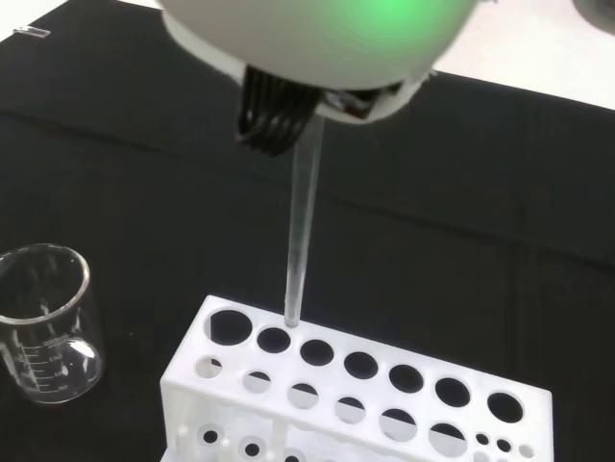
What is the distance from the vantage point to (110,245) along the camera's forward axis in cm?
54.1

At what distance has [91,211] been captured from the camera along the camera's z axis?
57.1cm

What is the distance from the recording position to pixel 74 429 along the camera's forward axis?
40.9 centimetres

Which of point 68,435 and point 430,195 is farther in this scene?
point 430,195

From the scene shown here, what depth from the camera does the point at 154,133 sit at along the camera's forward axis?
67.7cm

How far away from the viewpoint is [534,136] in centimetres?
76.2

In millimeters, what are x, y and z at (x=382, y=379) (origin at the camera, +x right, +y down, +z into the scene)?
(44, 90, 357)

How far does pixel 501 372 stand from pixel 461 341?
0.039 meters

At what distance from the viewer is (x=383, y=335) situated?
1.633ft

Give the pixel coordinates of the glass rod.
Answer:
[303,232]

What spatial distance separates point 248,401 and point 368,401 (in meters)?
0.070

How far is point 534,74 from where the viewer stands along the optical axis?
2.956 ft

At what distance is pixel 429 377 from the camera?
1.182ft

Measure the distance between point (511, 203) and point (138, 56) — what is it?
1.720ft

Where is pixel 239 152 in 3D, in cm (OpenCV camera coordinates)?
(-8.0, -9.0, 66.8)

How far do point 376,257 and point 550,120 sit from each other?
0.387m

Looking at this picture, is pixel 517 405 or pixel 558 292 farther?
pixel 558 292
